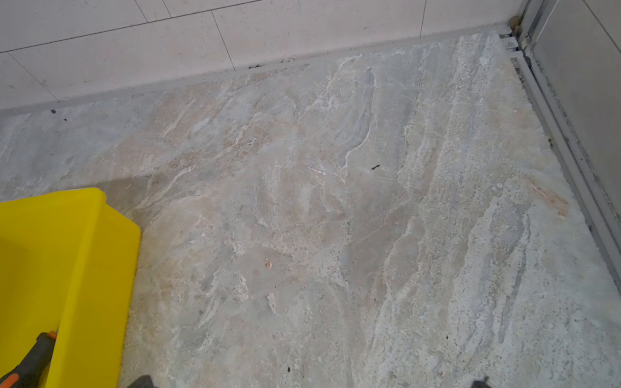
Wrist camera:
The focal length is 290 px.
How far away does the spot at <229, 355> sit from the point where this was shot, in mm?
about 277 millimeters
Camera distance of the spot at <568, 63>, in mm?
about 389 millimeters
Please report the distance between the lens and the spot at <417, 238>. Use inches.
about 11.8 inches
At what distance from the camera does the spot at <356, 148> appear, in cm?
about 37.2 centimeters
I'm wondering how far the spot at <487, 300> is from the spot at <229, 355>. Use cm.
about 25.7 centimeters
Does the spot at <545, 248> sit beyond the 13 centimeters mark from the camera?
yes
